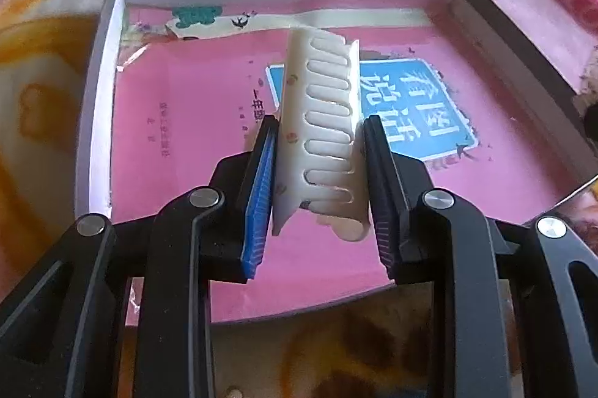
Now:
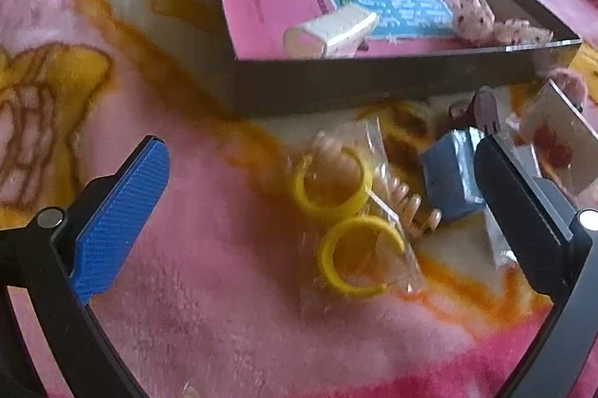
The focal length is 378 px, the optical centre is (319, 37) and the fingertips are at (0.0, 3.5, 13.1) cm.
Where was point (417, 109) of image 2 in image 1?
[383, 311]
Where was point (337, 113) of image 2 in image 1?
[259, 348]
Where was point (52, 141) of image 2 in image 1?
out of view
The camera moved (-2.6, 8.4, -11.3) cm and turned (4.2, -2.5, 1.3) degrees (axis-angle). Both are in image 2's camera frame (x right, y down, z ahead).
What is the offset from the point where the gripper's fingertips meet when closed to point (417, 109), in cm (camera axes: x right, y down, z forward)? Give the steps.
Match in image 1: (383, 311)
Lens distortion: too large to triangulate
Depth: about 23.3 cm
Right of the camera: about 6.3 cm
Down from the camera: about 4.6 cm
Offset = (right, down, depth) - fingertips = (6.3, 4.6, 23.3) - (0.0, 3.5, 13.1) = (6.3, 1.1, 10.2) cm
Would closing now pinch that exact spot? no
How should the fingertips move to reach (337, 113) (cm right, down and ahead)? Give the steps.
Match in image 1: (259, 348)
Lens distortion: too large to triangulate
Depth: about 21.9 cm
Right of the camera = (x - centre x) * depth / focal length = (337 - 319) * 21.9 / 378 = 1.0 cm
Down from the camera = (y - centre y) * depth / focal length = (113 - 37) * 21.9 / 378 = 4.4 cm
Offset = (right, down, depth) - fingertips = (1.0, 4.4, 21.9) - (0.0, 3.5, 13.1) = (1.0, 0.9, 8.8) cm
Would closing now pinch that exact spot? no
